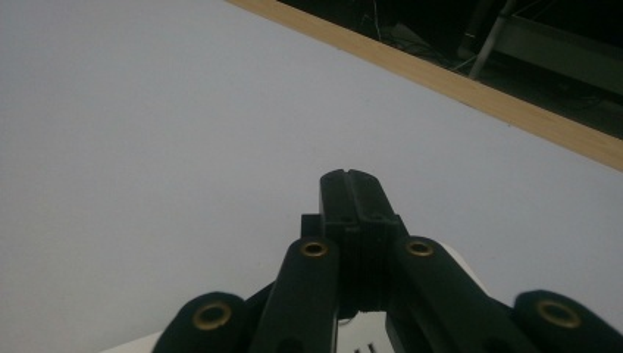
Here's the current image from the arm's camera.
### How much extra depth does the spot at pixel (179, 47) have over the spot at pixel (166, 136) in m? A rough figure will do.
About 0.09 metres.

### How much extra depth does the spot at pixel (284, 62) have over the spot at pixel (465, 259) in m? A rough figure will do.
About 0.14 metres.

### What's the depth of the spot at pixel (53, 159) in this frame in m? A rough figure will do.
About 0.22 metres.

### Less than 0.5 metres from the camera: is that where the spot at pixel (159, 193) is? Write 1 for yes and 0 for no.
1

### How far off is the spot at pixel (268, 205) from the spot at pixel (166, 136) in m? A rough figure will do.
About 0.10 metres.

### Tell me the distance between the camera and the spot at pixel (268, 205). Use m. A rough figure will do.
About 0.22 metres.

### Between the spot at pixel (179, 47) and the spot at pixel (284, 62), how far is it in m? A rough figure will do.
About 0.11 metres.

